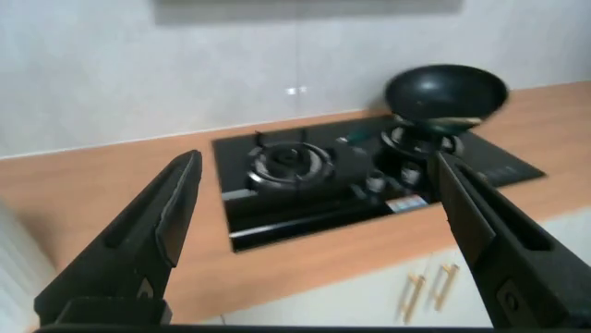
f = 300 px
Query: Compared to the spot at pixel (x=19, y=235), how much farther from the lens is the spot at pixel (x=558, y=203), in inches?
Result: 8.6 inches
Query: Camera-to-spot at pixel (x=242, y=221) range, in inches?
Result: 23.6 inches
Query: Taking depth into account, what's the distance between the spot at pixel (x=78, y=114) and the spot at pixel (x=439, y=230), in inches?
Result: 36.3 inches
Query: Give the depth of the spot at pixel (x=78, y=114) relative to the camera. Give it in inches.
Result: 31.4 inches
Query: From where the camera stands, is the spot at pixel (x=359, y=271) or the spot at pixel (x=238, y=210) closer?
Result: The spot at pixel (x=359, y=271)
